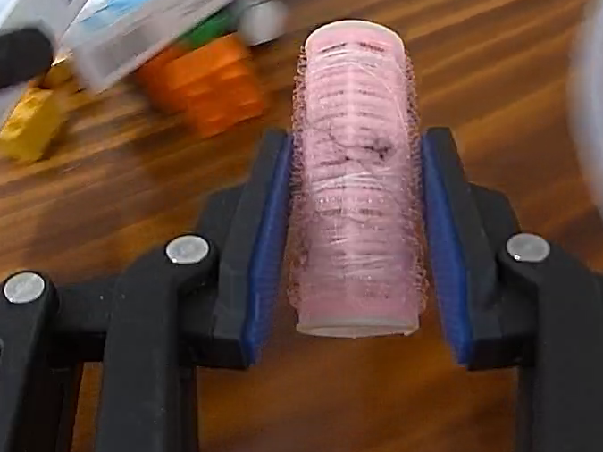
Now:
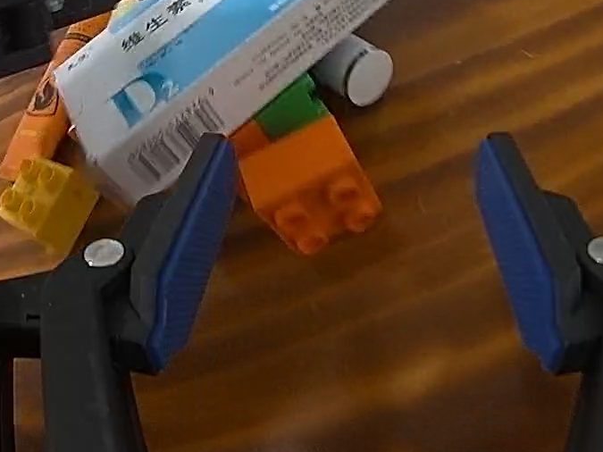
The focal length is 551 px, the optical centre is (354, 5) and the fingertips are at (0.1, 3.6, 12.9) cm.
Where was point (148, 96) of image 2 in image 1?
[111, 15]
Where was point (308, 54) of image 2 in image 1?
out of view
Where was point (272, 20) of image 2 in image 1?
out of view
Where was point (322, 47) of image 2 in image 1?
out of view
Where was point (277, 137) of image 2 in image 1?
[196, 47]
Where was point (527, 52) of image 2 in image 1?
[386, 8]
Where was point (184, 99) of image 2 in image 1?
[134, 15]
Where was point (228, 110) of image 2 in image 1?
[163, 28]
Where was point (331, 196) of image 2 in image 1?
[226, 83]
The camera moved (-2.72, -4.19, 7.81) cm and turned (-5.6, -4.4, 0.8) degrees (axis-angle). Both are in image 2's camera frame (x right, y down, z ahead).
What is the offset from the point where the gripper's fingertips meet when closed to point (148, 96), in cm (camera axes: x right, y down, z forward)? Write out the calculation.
In image 1: (111, 15)
Lens distortion: significant, but it mostly cancels in the depth
Without the rotation = (111, 15) rotated by (5.6, 4.4, -0.8) degrees = (159, -35)
Disparity in y = -35 - 96 = -131 px
Pixels from centre = -35 - 5 = -40 px
Depth = (focal length · move down - pixels from centre · move ahead) / disparity = (551 · (-4.19) - (-40) · 7.81) / (-131) = (-2308.69 - (-312.4)) / (-131) = -1996.29 / (-131) = 15.2 cm
Right of the camera ≈ -6.1 cm
Down from the camera ≈ 2.7 cm
From the fingertips = (right, down, depth) - fingertips = (-6.1, 2.7, 15.2) - (0.1, 3.6, 12.9) = (-6.2, -0.9, 2.3) cm
If I closed now, would that point be between the fingertips? no
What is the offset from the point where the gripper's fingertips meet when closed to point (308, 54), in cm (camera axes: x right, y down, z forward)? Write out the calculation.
In image 1: out of view, so can't triangulate
Depth by eye ≈ 16.6 cm
Right of the camera = (x - centre x) · depth / focal length = (308 - 354) · 16.6 / 551 = -1.4 cm
Down from the camera = (y - centre y) · depth / focal length = (54 - 5) · 16.6 / 551 = 1.5 cm
From the fingertips = (right, down, depth) - fingertips = (-1.4, 1.5, 16.6) - (0.1, 3.6, 12.9) = (-1.5, -2.1, 3.7) cm
If I closed now, would that point be between the fingertips? no
